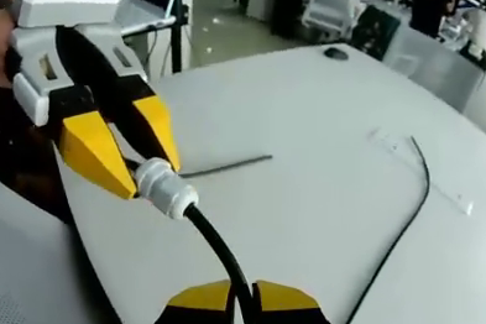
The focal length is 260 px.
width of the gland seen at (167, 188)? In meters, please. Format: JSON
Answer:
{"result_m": 0.020}
